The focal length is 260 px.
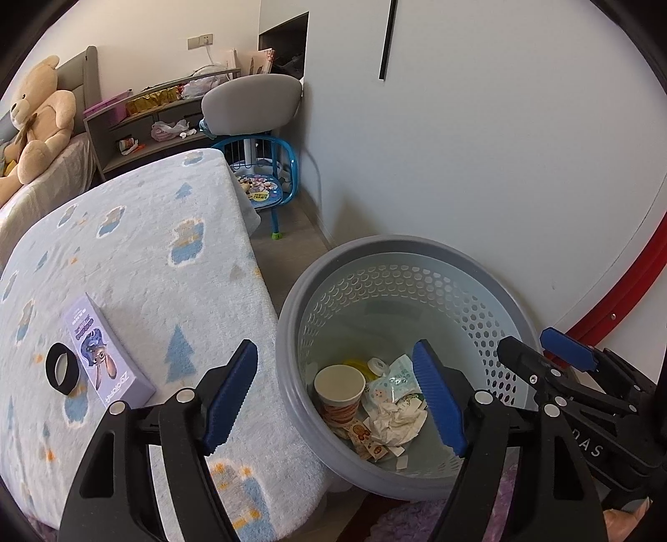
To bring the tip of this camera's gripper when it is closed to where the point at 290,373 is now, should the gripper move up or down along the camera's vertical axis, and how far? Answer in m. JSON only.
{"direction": "down", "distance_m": 0.026}

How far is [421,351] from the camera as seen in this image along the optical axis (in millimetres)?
107

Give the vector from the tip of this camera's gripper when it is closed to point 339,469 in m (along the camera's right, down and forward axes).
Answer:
(0.003, 0.081, 0.000)

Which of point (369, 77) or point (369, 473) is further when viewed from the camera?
point (369, 77)

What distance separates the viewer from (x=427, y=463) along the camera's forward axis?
0.298 m

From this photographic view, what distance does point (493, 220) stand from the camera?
30.9 centimetres

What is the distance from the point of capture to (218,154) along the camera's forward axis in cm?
45.6

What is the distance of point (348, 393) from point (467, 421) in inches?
11.06

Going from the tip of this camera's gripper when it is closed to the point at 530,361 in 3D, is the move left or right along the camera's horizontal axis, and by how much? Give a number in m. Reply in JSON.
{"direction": "right", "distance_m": 0.111}

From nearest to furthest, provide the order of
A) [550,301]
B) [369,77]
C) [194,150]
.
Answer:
1. [550,301]
2. [369,77]
3. [194,150]

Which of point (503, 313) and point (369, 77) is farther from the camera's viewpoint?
point (369, 77)

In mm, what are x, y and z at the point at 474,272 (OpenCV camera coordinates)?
(165, -15, 272)

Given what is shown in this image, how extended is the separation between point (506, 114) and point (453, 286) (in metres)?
0.247

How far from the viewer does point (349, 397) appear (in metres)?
0.320

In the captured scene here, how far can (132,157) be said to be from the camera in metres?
0.827

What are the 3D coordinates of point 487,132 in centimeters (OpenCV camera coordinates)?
(21.0, -21.0, 26.0)

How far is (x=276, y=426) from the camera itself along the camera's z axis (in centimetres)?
16.8

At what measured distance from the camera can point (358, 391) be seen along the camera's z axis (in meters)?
0.327

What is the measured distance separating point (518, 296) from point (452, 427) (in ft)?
1.054

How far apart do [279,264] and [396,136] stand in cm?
59.2

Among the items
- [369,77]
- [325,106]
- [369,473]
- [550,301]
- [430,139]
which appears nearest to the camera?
[369,473]

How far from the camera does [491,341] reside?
26.9cm

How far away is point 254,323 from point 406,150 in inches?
16.25

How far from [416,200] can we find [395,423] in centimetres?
39.0

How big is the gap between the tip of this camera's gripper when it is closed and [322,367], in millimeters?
252

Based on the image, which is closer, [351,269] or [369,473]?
[369,473]

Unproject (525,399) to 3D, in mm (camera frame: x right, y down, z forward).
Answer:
(185, 111, 180)
